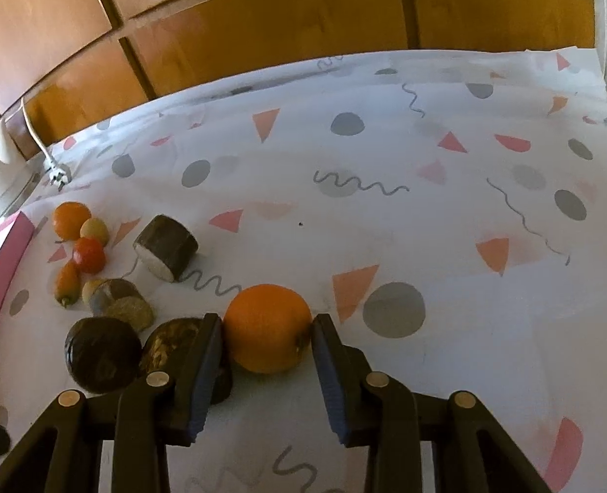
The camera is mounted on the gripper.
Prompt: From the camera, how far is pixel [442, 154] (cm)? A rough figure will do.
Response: 20 centimetres.

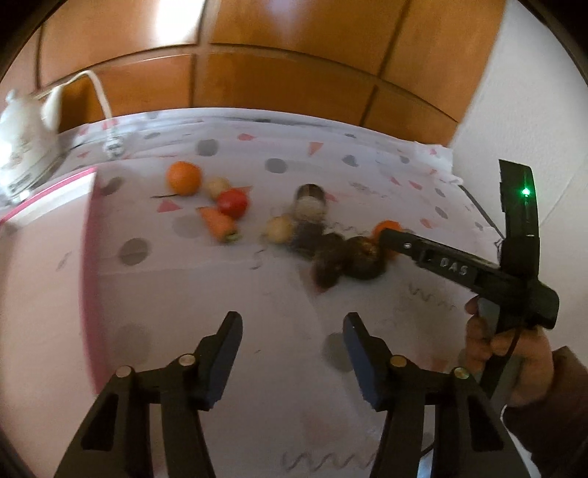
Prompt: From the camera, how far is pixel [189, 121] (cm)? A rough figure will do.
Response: 33 centimetres.

